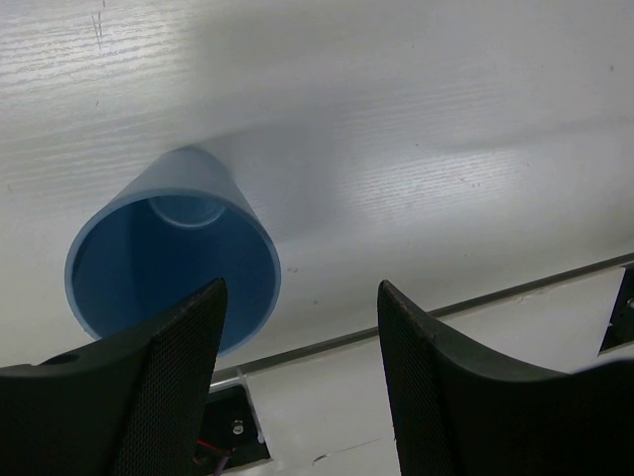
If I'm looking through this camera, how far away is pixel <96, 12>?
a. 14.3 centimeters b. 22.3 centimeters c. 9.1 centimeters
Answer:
b
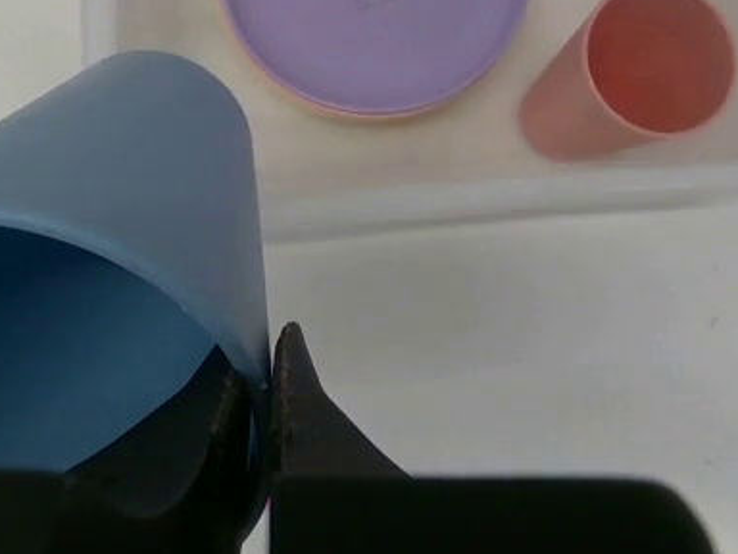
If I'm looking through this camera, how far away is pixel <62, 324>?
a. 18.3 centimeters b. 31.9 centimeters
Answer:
a
